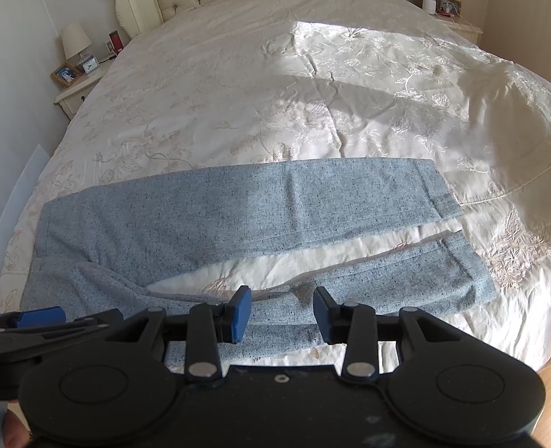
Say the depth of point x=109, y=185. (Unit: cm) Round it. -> 50
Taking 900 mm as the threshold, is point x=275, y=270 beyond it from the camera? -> No
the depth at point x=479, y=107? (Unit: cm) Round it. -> 49
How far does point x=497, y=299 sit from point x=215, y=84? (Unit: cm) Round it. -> 81
